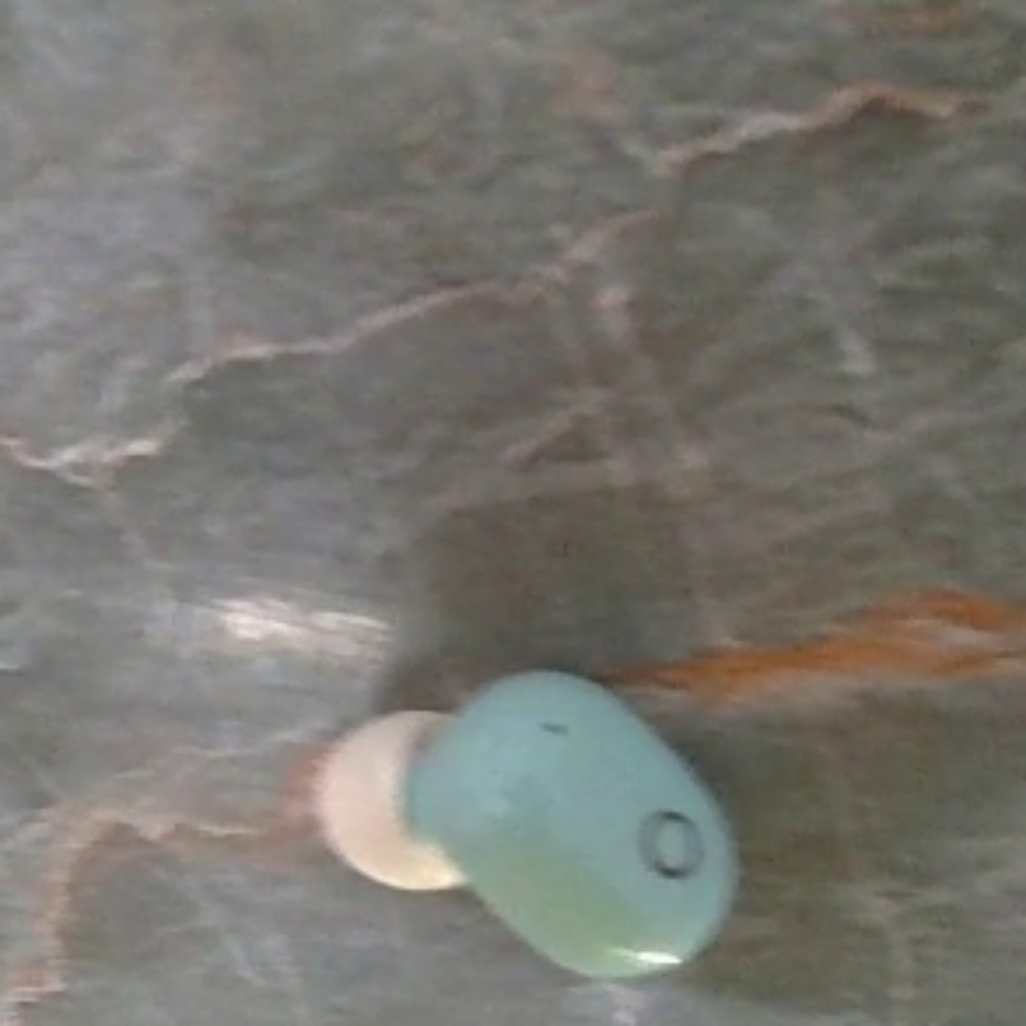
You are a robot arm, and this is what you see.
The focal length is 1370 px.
Question: length the light teal earbud please
1) 50 millimeters
2) 95 millimeters
3) 27 millimeters
Answer: 3

Question: How much is the width of the light teal earbud?
Answer: 15 millimeters

